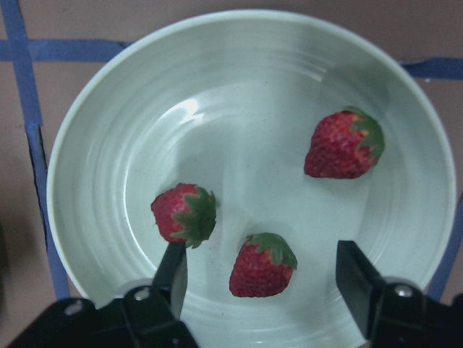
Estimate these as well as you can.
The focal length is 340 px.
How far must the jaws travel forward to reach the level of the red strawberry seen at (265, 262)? About 1.3 cm.
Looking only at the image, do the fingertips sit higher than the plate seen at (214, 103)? No.
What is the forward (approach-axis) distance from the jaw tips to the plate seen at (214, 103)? Still 1.7 cm.
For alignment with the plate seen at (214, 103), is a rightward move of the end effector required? no
